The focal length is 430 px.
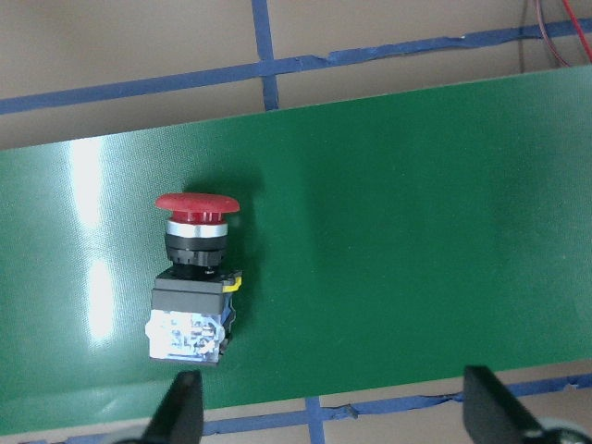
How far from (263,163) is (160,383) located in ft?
0.420

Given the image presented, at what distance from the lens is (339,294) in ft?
0.739

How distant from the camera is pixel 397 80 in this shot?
0.938ft

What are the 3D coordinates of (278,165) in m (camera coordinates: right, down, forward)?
(-0.010, -0.029, 0.222)

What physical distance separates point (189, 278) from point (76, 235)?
0.074 m

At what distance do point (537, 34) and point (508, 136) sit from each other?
114mm

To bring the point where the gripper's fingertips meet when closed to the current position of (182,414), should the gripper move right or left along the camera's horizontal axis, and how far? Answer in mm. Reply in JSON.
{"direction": "left", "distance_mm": 44}

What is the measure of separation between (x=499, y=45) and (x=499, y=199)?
4.92 inches

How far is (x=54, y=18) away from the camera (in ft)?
0.939

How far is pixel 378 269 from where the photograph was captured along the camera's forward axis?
0.224 metres

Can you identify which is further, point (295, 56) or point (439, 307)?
point (295, 56)

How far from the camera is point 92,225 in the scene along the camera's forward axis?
8.90 inches

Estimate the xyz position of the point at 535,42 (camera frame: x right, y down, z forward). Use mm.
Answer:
(157, -119, 283)

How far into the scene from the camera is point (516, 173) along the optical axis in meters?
0.221

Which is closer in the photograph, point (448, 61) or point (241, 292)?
point (241, 292)

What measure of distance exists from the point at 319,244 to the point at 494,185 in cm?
9.5

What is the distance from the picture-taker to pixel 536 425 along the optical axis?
111mm

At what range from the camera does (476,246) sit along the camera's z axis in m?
0.223

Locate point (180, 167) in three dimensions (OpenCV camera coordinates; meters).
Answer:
(-0.061, -0.028, 0.223)

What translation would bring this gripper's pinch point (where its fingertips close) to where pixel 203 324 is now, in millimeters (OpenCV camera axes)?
(-55, -11, 37)

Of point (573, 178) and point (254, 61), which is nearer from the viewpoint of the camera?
point (573, 178)

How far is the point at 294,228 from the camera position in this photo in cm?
22.5

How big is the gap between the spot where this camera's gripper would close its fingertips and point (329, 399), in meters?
0.156

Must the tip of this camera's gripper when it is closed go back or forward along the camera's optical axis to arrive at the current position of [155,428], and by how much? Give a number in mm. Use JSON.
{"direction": "back", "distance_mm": 49}

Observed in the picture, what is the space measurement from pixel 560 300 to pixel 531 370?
4.02 inches
